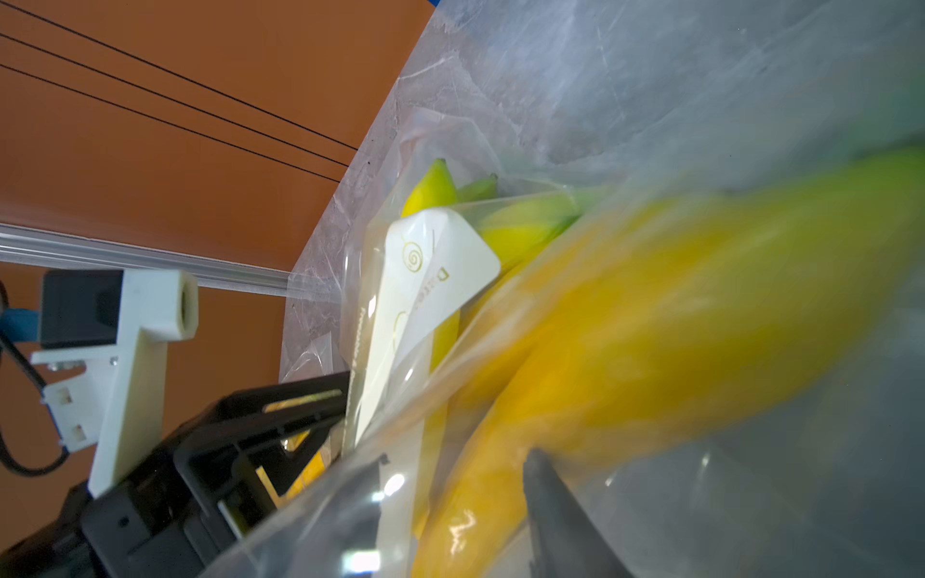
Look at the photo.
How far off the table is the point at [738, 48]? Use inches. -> 0.0
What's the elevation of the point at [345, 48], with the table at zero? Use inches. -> 2.0
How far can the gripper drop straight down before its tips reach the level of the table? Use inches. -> 2.4
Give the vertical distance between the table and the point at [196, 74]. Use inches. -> 7.0
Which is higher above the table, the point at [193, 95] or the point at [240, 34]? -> point at [193, 95]
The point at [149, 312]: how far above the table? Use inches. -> 5.7
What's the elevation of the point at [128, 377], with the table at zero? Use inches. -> 5.8
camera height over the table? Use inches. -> 4.9
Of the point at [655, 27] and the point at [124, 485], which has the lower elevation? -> point at [655, 27]
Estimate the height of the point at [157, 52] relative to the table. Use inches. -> 8.4
